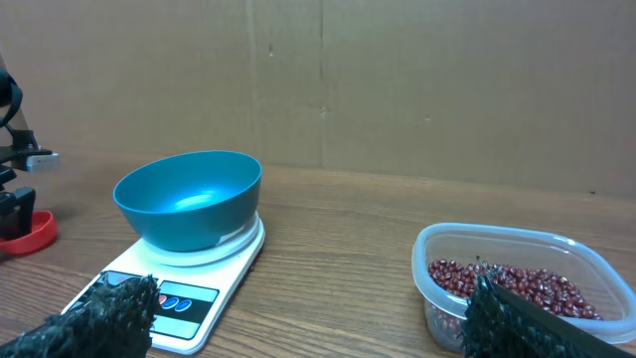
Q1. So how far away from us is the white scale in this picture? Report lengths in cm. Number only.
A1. 34.1

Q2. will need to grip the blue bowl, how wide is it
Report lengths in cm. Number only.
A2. 13.7

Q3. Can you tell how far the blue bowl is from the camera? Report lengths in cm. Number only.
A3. 45.0

